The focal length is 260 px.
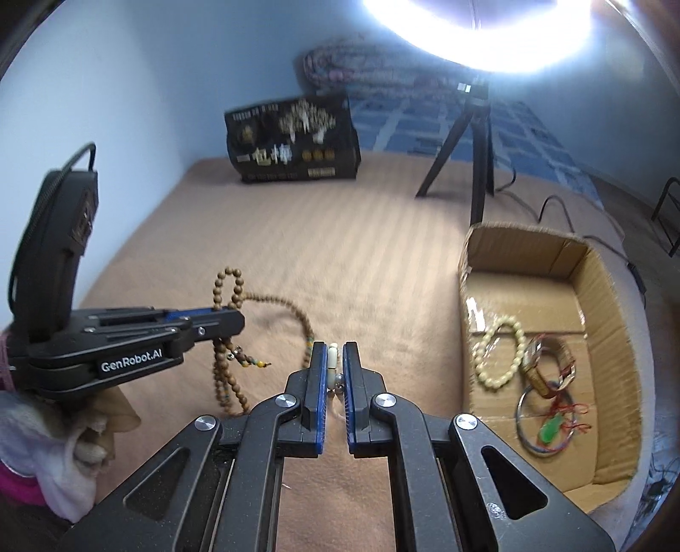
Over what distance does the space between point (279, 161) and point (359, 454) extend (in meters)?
0.452

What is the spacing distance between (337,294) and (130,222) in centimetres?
53.2

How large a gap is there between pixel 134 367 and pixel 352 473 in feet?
0.567

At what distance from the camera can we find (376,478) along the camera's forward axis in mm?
160

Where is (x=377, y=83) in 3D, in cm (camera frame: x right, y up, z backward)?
(16.8, 77.9, -79.8)

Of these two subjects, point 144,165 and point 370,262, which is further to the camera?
point 144,165

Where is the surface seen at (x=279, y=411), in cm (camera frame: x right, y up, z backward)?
(-1.8, -4.1, -7.5)

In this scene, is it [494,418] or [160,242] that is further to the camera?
[160,242]

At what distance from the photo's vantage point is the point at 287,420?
74 mm

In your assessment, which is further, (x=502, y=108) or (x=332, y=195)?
(x=502, y=108)

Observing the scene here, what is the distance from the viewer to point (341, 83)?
0.834 meters

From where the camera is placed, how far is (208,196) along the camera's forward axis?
476 millimetres

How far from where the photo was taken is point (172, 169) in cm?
53.1

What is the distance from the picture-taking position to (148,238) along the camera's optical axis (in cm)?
42.9

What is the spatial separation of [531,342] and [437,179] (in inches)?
12.04

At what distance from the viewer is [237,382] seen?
230 mm

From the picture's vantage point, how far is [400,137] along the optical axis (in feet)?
1.792
